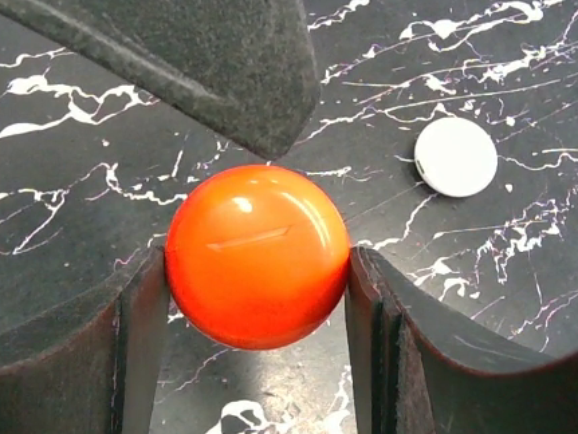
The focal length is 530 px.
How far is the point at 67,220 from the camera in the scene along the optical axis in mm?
275

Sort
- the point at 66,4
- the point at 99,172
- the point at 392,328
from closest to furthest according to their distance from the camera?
the point at 66,4 → the point at 392,328 → the point at 99,172

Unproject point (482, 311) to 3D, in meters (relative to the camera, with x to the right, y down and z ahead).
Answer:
(0.109, 0.053, 0.298)

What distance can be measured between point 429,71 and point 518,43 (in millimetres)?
78

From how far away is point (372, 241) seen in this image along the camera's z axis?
0.30m

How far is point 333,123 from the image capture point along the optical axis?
322mm

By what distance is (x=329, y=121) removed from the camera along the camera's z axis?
32.2 cm

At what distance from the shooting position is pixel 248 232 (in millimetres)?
132

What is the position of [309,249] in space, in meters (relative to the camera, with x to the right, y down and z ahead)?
(0.005, 0.008, 0.133)

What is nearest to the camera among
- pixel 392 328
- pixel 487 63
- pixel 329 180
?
pixel 392 328

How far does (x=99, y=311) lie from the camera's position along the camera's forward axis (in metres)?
0.09

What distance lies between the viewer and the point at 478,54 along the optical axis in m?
0.36

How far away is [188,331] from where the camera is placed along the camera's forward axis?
0.27m

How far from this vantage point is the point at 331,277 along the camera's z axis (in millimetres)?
136

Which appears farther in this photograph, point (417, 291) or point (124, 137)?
point (124, 137)

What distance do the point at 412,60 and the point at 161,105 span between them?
6.57 inches

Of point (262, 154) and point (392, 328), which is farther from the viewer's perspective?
point (392, 328)

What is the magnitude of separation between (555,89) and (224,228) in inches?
12.54

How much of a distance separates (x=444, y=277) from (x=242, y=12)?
0.852 feet

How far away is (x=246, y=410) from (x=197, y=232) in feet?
0.52

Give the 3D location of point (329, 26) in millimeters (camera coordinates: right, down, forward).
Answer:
(27, -127, 345)

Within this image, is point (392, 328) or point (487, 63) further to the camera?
point (487, 63)
